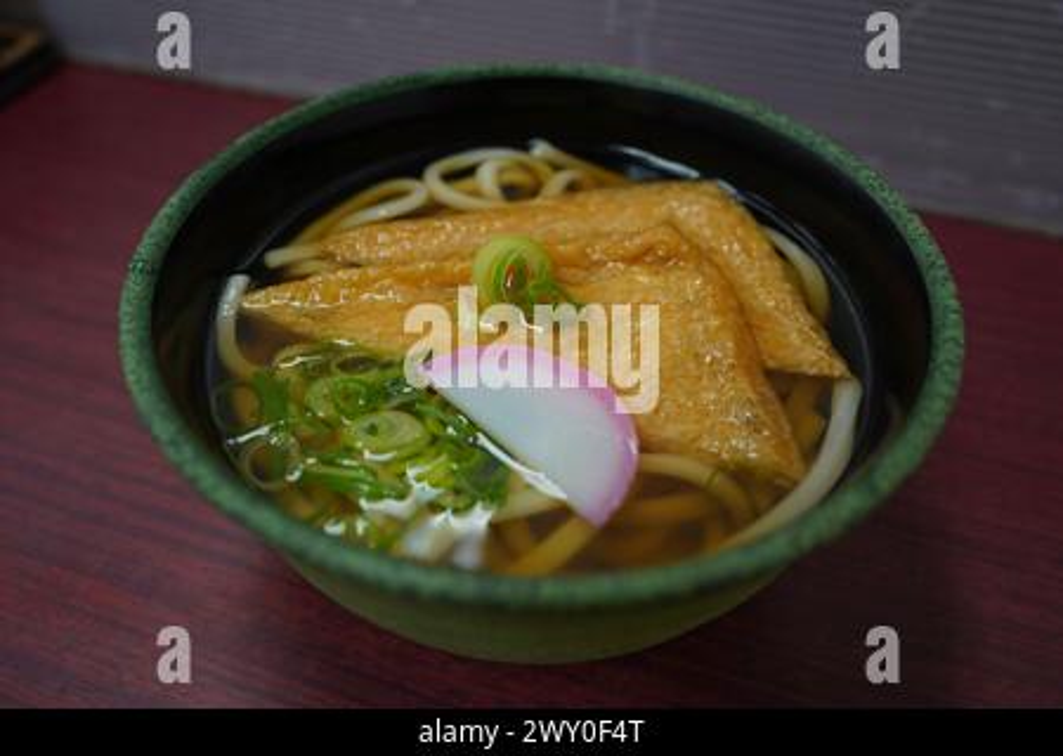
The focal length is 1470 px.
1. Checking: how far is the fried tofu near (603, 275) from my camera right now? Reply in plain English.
The depth is 367 mm.
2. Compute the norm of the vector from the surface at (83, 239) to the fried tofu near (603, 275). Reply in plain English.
About 191 mm, straight-line.
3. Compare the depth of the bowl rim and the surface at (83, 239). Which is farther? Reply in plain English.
Probably the surface at (83, 239).
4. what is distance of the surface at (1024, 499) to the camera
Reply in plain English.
The surface at (1024, 499) sits about 377 mm away.
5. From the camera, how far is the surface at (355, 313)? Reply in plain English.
It's about 365 mm away.
